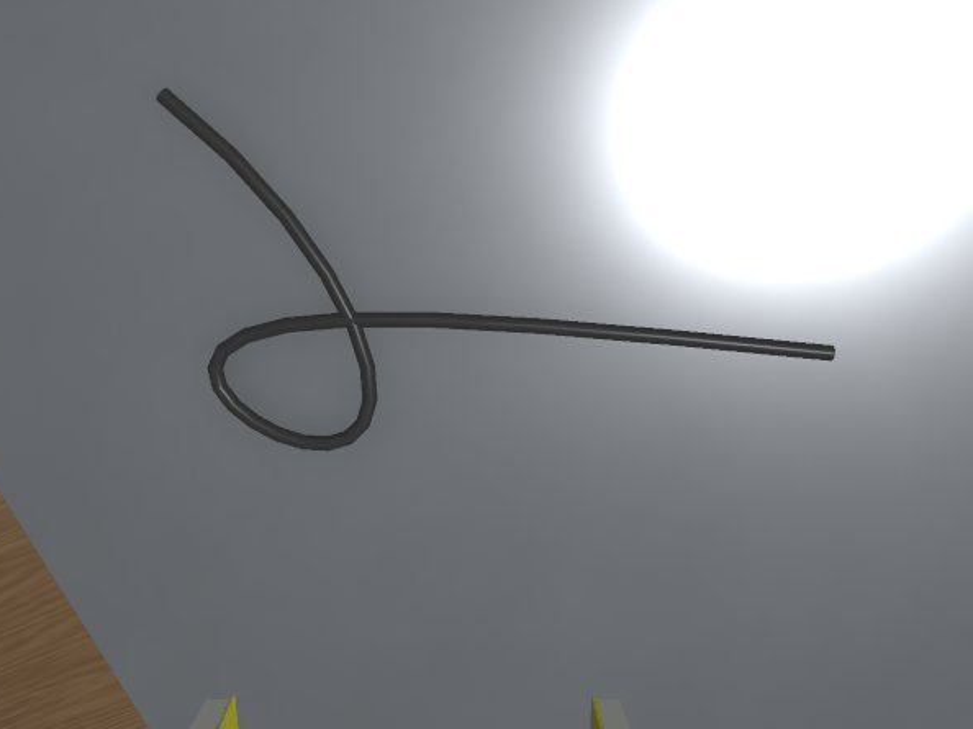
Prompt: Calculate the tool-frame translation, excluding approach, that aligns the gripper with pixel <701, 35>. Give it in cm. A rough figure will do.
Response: right 10, up 14

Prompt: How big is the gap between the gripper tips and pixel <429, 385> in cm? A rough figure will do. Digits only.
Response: 21

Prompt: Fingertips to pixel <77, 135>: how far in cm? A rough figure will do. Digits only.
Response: 28

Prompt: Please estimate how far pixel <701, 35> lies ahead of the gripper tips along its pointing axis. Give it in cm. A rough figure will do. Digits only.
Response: 21

